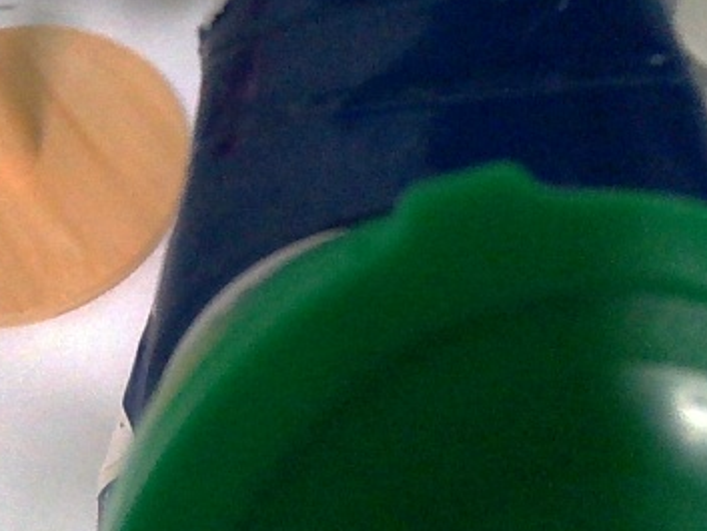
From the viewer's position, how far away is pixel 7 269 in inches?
9.84

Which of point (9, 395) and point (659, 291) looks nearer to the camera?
point (659, 291)

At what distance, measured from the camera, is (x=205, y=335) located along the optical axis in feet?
0.28

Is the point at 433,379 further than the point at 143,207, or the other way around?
the point at 143,207

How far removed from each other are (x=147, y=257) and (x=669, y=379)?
20.4 centimetres

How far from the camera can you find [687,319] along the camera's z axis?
0.10 m

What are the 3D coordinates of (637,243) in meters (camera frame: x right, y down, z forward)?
(0.032, -0.002, 0.094)

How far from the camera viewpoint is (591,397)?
8.8 cm

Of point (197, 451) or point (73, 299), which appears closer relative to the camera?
point (197, 451)

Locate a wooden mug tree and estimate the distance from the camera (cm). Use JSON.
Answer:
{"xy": [1, 175], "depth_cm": 26.1}

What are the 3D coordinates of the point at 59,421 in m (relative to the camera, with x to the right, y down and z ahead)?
(-0.091, 0.049, 0.239)

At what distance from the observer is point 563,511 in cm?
8.4

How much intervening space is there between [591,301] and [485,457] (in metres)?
0.02

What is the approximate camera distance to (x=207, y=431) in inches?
3.15

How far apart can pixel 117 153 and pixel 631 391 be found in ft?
0.73

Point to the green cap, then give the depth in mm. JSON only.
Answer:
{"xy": [519, 505], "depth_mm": 84}

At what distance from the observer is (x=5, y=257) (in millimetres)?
252

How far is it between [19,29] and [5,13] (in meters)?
0.03

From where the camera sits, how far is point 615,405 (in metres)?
0.09
